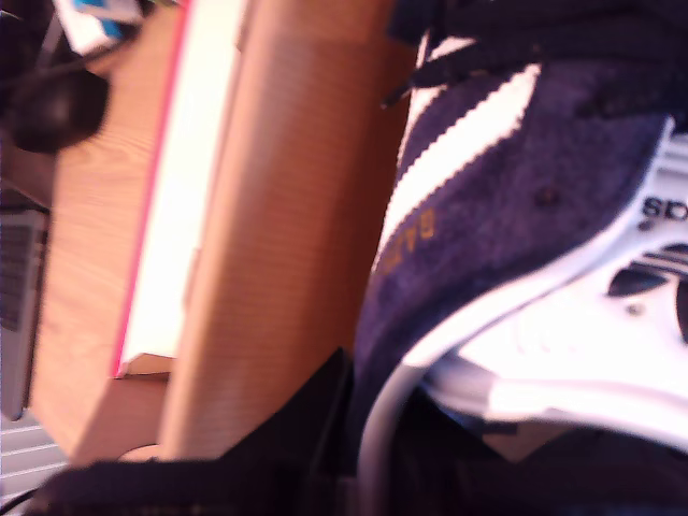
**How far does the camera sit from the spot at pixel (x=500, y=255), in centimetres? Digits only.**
7.8

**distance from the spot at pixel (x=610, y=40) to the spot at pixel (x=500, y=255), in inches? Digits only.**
1.4

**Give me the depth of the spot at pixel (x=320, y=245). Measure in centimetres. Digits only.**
17.2

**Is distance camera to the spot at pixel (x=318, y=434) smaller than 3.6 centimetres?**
no

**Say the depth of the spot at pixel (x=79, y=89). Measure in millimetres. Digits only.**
461

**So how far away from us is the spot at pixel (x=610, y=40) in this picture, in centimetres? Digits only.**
7.5

